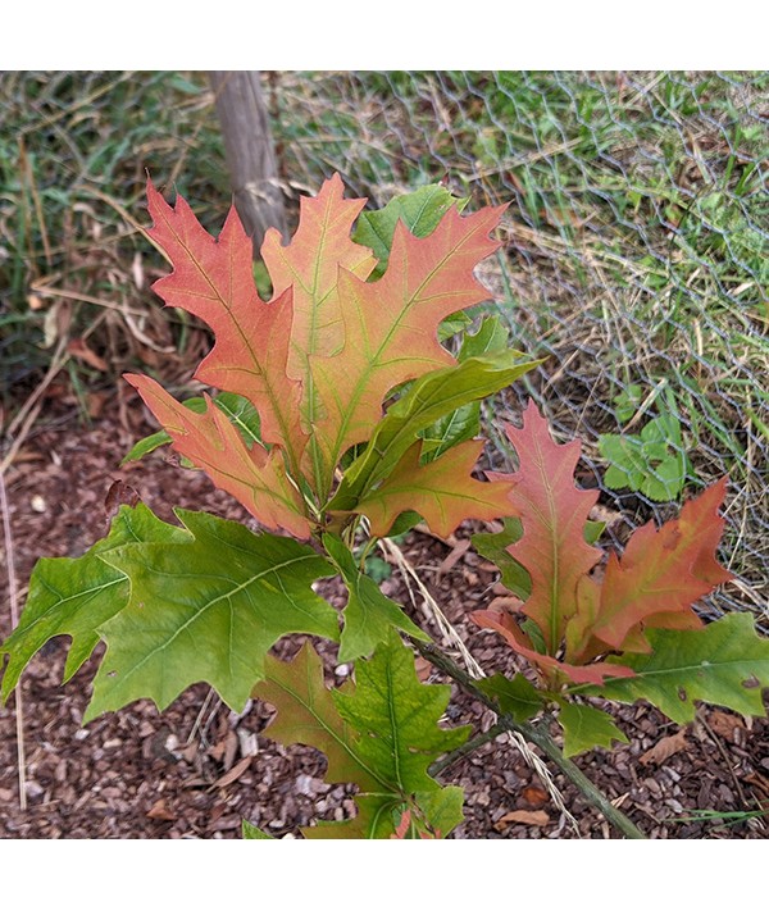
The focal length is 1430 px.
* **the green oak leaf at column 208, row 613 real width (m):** 0.08
